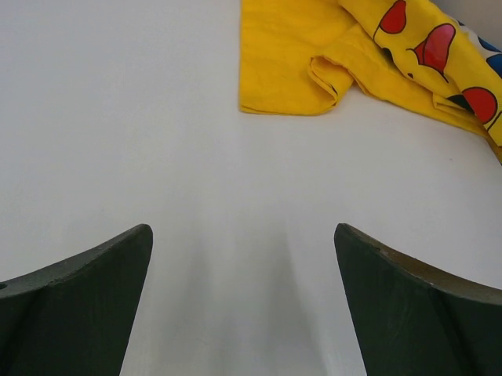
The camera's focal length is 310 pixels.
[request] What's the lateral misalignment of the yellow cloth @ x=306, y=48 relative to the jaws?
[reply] From here, 2.5 inches right.
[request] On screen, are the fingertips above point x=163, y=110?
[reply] No.
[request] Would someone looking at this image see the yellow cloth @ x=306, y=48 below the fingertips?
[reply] No.
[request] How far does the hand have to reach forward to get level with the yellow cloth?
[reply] Looks like 9.9 inches.
